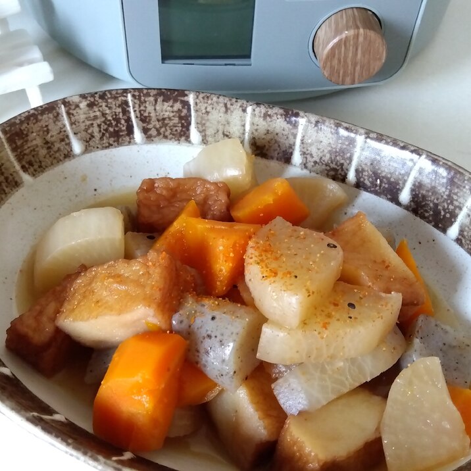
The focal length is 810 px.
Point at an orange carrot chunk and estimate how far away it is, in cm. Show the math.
Location: (139, 392)
Opposite edges: (118, 446), (162, 333)
Apparent size = √((162 - 118)² + (446 - 333)²) = 121 px
Real size ≈ 4.0 cm
Depth = focal length · real size / apparent size = 810 · 4.0 / 121 = 26.8 cm
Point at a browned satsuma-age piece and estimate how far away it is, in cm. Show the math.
Location: (124, 298)
Opposite edges: (58, 326), (193, 271)
Apparent size = √((193 - 58)² + (326 - 271)²) = 146 px
Real size ≈ 5.1 cm
Depth = focal length · real size / apparent size = 810 · 5.1 / 146 = 28.3 cm
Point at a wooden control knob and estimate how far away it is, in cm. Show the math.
Location: (350, 46)
Opposite edges: (339, 84), (361, 8)
Apparent size = √((361 - 339)² + (84 - 8)²) = 79 px
Real size ≈ 3.4 cm
Depth = focal length · real size / apparent size = 810 · 3.4 / 79 = 34.9 cm
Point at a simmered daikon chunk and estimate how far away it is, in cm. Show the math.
Location: (333, 327)
Opposite edges: (257, 355), (399, 304)
Apparent size = √((399 - 257)² + (355 - 304)²) = 151 px
Real size ≈ 5.1 cm
Depth = focal length · real size / apparent size = 810 · 5.1 / 151 = 27.4 cm
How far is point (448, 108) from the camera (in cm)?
41.3
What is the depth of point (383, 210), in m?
0.337
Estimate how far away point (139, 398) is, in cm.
26.5
